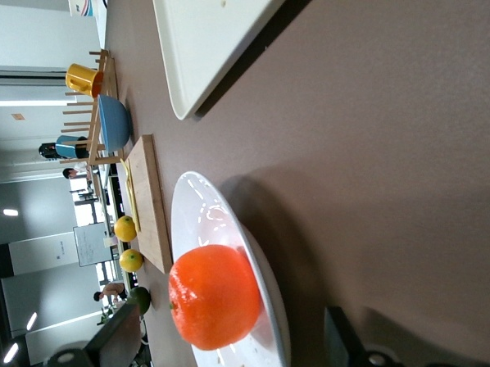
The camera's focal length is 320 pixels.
Along the gripper's pointing direction, the orange at <213, 286> lies ahead of the fingertips by 39 mm.
Horizontally, the orange at <213, 286> is offset from the gripper to the left.
